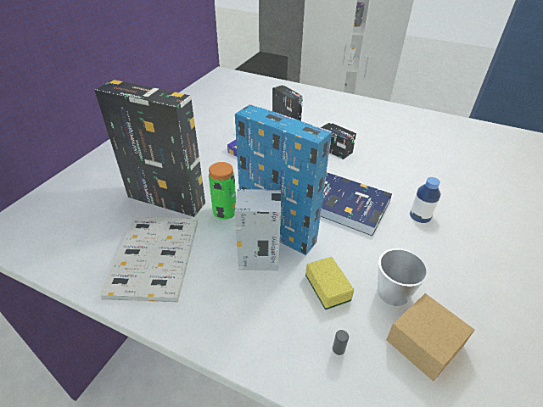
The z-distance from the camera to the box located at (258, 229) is 732mm.
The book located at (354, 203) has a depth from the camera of 941mm.
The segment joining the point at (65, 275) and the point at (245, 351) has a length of 421mm.
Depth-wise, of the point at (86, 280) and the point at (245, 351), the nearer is the point at (245, 351).
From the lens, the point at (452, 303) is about 759mm away.
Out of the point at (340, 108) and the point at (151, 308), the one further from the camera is the point at (340, 108).
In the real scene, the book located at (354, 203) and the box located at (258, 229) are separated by 315mm, point to point.
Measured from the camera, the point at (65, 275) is 799mm away.
